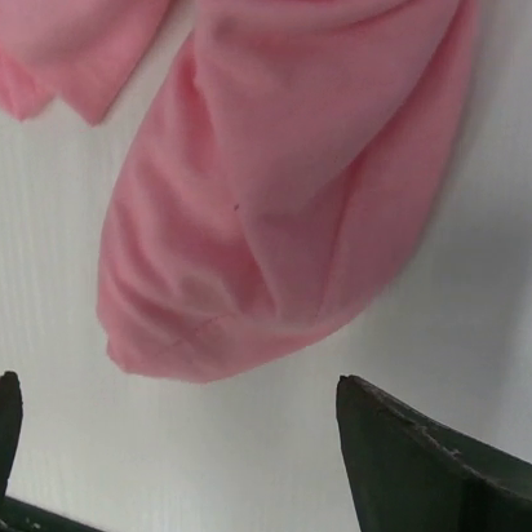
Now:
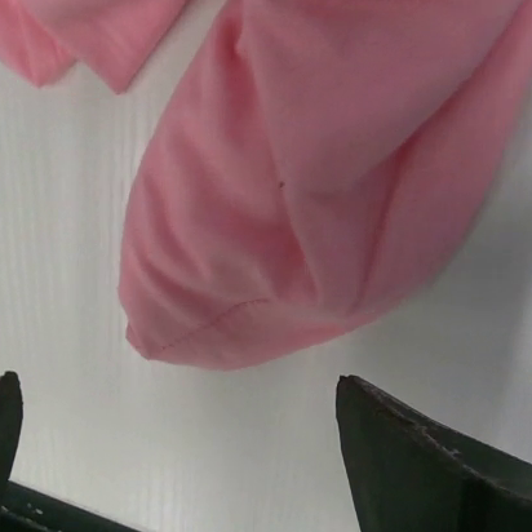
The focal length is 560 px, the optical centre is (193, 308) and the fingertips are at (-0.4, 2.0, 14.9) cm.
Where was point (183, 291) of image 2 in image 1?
[157, 309]
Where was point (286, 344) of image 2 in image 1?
[259, 354]
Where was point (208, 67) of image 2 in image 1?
[170, 101]
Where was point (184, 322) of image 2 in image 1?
[159, 338]
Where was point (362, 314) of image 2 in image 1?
[323, 324]
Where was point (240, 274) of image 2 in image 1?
[208, 292]
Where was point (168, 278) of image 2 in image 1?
[143, 297]
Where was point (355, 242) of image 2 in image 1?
[311, 258]
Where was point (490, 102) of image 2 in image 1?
[426, 126]
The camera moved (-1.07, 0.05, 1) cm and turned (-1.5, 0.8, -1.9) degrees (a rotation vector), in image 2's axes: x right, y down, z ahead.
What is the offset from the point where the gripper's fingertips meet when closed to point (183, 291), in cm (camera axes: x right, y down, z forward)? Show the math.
In image 1: (157, 309)
Lens distortion: small
Corrected for the turn = (157, 309) rotated by (1.5, -0.8, 1.9) degrees = (149, 293)
Disparity in x = 149 - 183 = -34 px
Pixels from centre = 149 - 193 = -44 px
Depth = (focal length · move right - pixels from centre · move ahead) / disparity = (560 · (-1.07) - (-44) · 1) / (-34) = (-599.2 - (-44)) / (-34) = -555.2 / (-34) = 16.3 cm
Right of the camera = (x - centre x) · depth / focal length = (183 - 193) · 16.3 / 560 = -0.3 cm
Down from the camera = (y - centre y) · depth / focal length = (291 - 308) · 16.3 / 560 = -0.5 cm
Offset = (right, down, depth) - fingertips = (-0.3, -0.5, 16.3) - (-0.4, 2.0, 14.9) = (0.1, -2.5, 1.4) cm
Between the fingers? no
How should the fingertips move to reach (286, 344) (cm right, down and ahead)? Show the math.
In image 1: (259, 354)
Lens distortion: small
Corrected for the turn = (259, 354) rotated by (1.5, -0.8, 1.9) degrees = (250, 341)
Disparity in x = 250 - 286 = -36 px
Pixels from centre = 250 - 193 = 57 px
Depth = (focal length · move right - pixels from centre · move ahead) / disparity = (560 · (-1.07) - 57 · 1) / (-36) = (-599.2 - 57) / (-36) = -656.2 / (-36) = 18.2 cm
Right of the camera = (x - centre x) · depth / focal length = (286 - 193) · 18.2 / 560 = 3.0 cm
Down from the camera = (y - centre y) · depth / focal length = (344 - 308) · 18.2 / 560 = 1.2 cm
Offset = (right, down, depth) - fingertips = (3.0, 1.2, 18.2) - (-0.4, 2.0, 14.9) = (3.4, -0.8, 3.3) cm
Between the fingers? no
